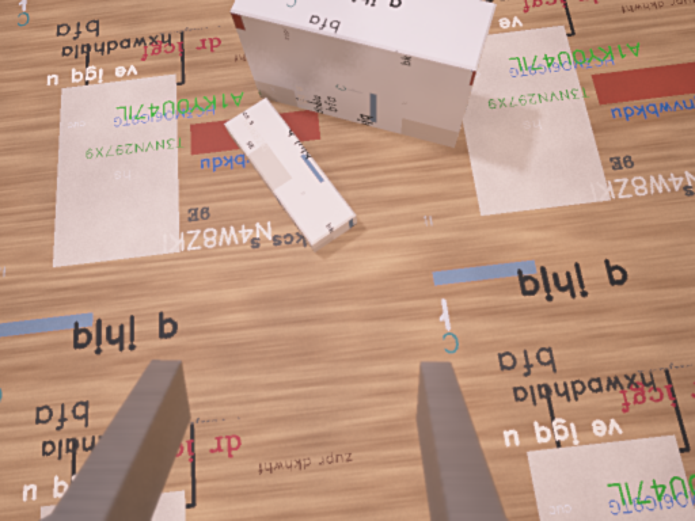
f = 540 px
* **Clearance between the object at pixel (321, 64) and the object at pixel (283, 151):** 4 millimetres
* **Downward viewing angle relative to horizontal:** 73 deg
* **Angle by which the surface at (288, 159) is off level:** 0 deg
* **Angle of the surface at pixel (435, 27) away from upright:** 90 deg
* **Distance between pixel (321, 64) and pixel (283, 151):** 37 millimetres
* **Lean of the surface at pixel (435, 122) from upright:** 0 deg
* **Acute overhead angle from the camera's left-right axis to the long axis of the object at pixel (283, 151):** 55 deg
